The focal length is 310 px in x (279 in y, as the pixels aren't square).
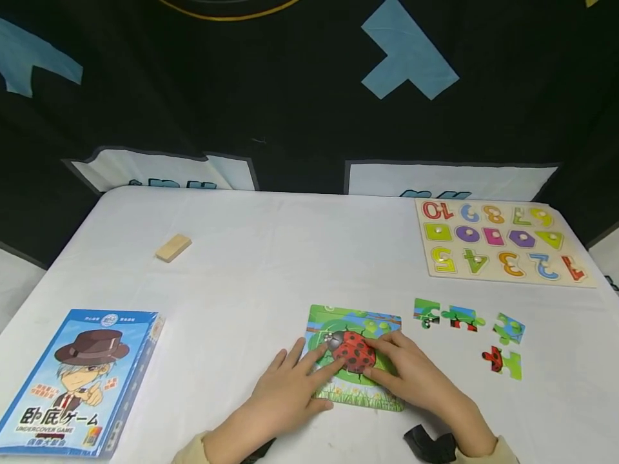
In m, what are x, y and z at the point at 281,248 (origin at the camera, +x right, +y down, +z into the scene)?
(-0.053, 0.036, 0.596)

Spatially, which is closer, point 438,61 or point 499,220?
point 438,61

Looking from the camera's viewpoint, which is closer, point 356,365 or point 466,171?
point 356,365

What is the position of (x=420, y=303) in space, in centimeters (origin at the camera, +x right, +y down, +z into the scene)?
(18.7, 13.3, 52.1)

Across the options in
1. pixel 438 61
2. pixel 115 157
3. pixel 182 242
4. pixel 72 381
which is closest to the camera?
pixel 72 381

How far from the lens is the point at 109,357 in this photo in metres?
0.42

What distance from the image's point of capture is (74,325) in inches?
18.04

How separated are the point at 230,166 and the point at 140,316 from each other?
1.170ft

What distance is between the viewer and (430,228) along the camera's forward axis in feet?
2.06

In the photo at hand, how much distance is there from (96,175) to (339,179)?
1.656 feet

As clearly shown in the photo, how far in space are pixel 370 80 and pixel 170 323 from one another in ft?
1.70

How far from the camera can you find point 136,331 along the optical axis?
17.80 inches

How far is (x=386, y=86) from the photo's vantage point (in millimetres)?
487

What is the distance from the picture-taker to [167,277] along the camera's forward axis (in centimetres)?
54.6

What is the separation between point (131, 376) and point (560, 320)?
64.8 centimetres

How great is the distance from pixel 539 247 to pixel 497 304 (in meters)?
0.19

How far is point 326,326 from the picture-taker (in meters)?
0.49

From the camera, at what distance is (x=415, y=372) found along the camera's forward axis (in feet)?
1.24

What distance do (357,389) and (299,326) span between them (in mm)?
126

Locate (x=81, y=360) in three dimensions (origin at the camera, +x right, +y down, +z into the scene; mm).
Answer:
(-301, 190, 423)

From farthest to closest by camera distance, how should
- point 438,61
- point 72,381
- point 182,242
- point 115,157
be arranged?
point 115,157
point 182,242
point 438,61
point 72,381

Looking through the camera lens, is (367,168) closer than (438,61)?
No

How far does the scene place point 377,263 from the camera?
576mm
